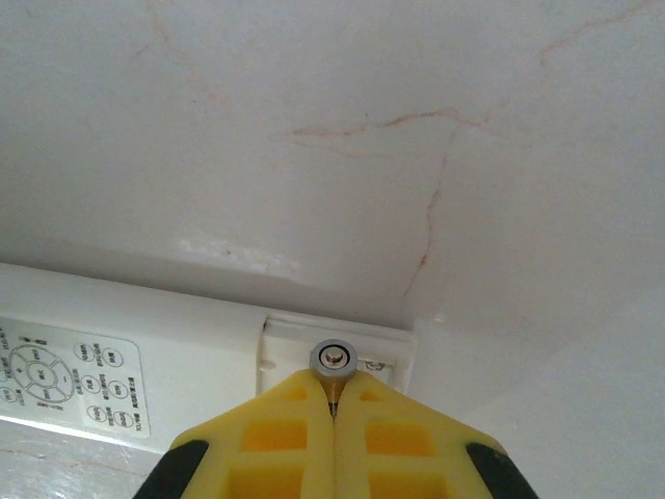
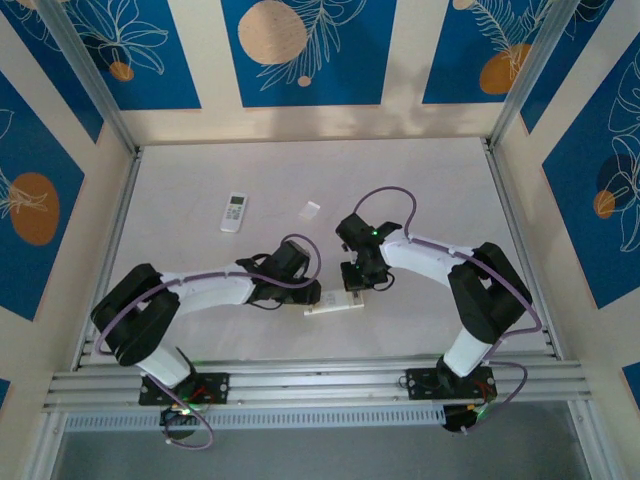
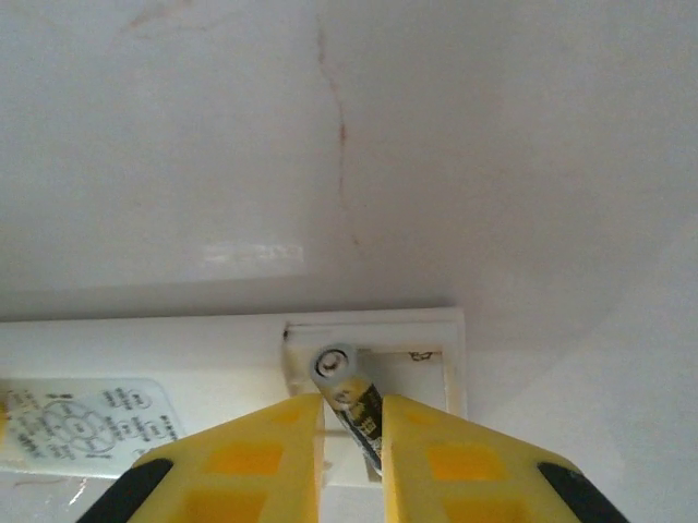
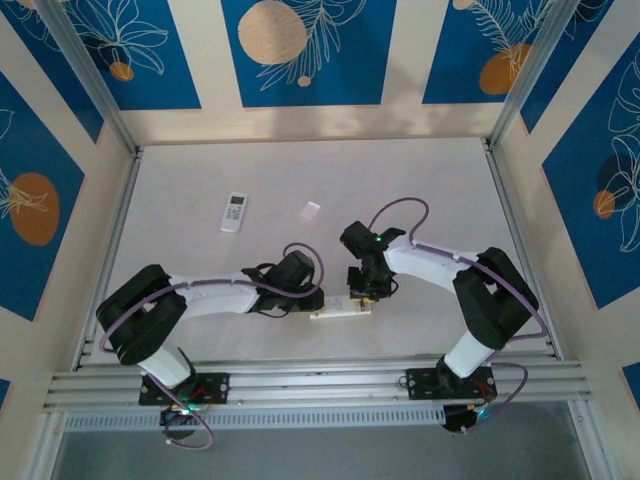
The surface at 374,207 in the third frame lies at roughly 89 mm from the camera.
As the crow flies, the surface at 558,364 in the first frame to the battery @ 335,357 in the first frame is 62 mm.
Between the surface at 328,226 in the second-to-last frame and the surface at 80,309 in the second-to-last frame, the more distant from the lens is the surface at 80,309 in the second-to-last frame.
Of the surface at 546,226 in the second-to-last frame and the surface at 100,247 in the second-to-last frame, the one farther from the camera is the surface at 100,247 in the second-to-last frame.
